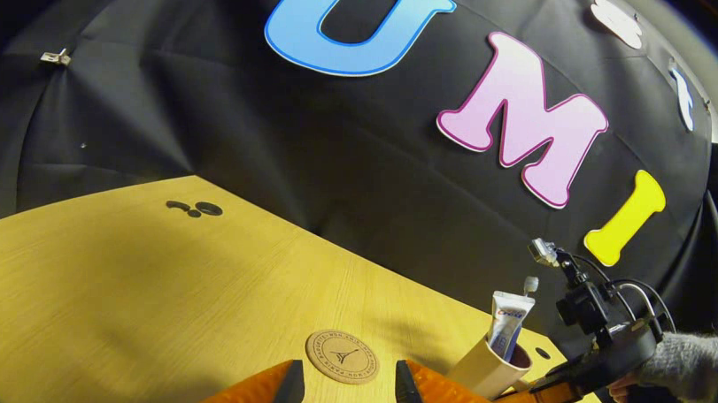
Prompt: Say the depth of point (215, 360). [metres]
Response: 0.176

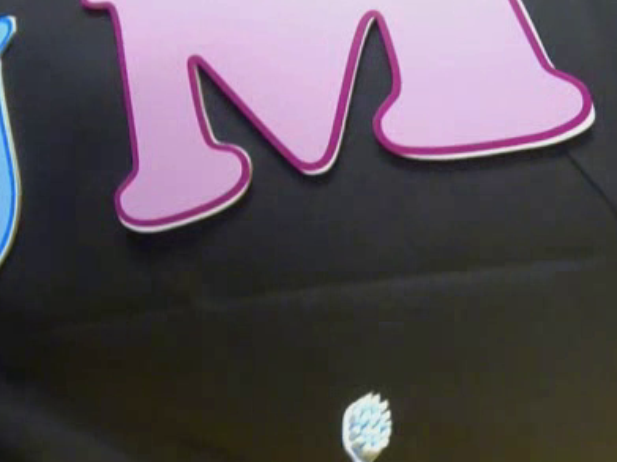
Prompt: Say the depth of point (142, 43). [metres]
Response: 0.387

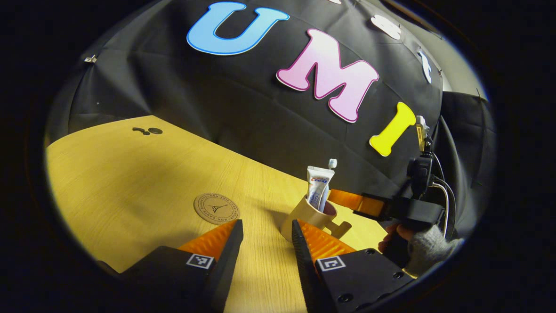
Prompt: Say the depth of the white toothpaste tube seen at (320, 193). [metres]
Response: 0.260

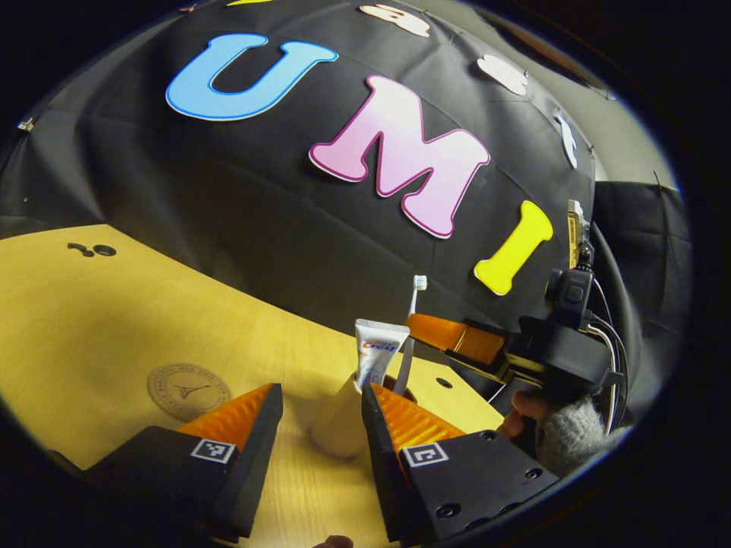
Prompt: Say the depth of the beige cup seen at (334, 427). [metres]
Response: 0.200

